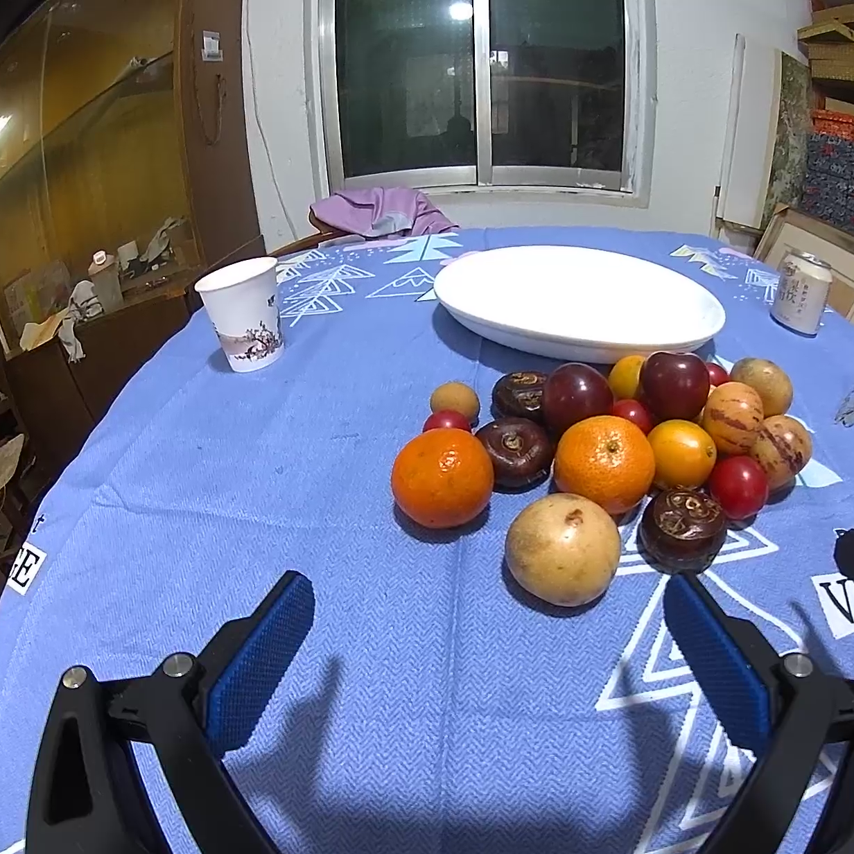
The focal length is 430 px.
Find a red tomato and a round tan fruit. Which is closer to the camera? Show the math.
Red tomato: at (738, 483), depth ≈ 18.4 cm
Round tan fruit: at (561, 543), depth ≈ 15.1 cm
Compare the depths: 15.1 < 18.4
Closer to the camera: round tan fruit
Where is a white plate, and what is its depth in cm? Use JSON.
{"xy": [584, 305], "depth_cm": 37.8}
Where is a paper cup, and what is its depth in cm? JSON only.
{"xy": [238, 295], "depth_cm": 27.0}
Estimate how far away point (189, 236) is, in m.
0.855
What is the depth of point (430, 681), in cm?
14.1
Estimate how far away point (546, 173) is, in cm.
129.6
